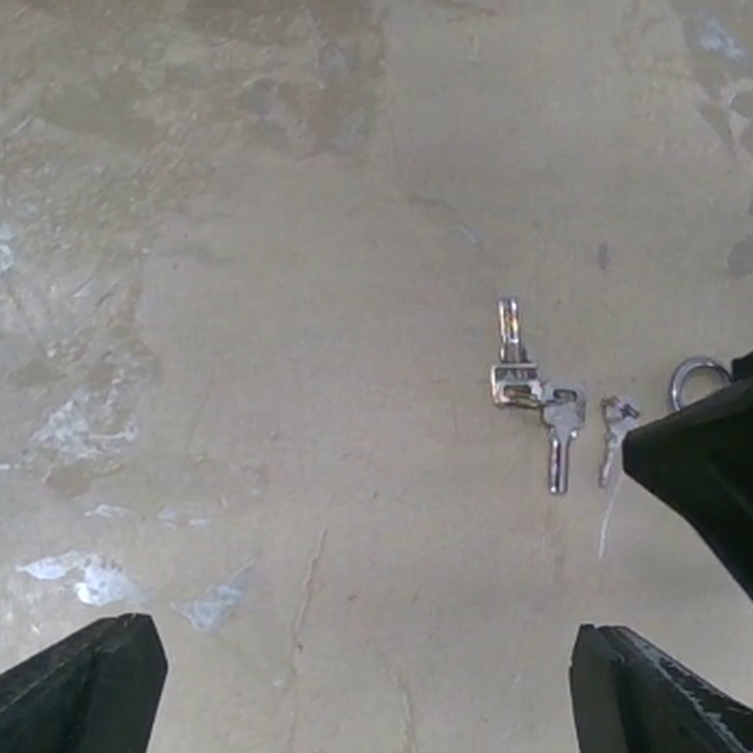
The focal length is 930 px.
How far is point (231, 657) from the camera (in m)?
0.309
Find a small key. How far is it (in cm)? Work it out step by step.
Location: (566, 407)
Endpoints: (564, 386), (564, 493)
Apparent size = 493 - 386 = 107 px
Actual size: about 4.0 cm
Depth = focal length * actual size / apparent size = 930 * 4.0 / 107 = 34.8 cm
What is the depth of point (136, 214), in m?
0.315
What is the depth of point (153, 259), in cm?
31.5
